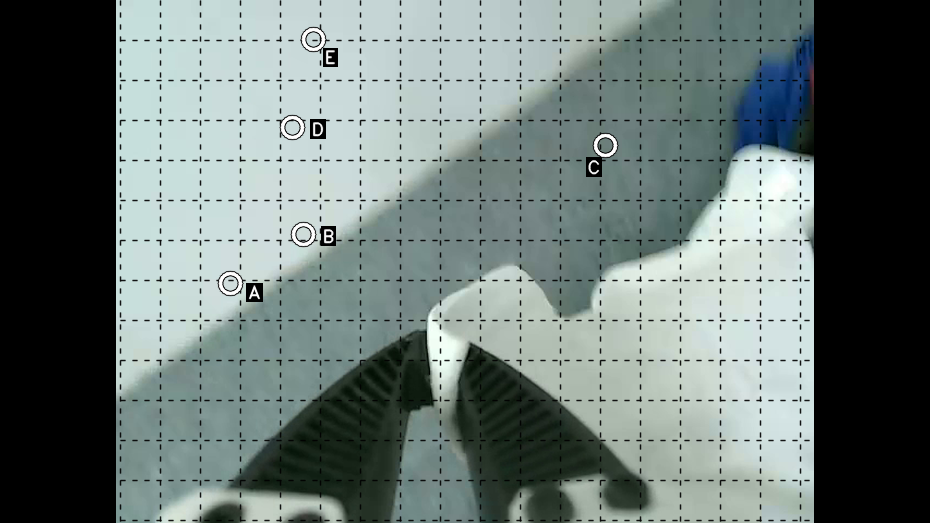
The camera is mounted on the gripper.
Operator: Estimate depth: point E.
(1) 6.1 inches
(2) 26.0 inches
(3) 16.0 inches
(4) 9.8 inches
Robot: 3
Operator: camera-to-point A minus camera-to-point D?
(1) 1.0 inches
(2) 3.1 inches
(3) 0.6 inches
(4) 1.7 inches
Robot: 2
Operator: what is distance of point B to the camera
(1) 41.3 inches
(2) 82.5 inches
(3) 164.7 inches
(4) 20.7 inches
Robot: 4
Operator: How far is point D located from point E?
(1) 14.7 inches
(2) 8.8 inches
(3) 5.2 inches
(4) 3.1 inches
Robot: 4
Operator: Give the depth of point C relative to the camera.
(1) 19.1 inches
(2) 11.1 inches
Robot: 1
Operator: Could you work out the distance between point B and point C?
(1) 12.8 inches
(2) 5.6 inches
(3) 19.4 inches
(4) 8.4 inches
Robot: 1
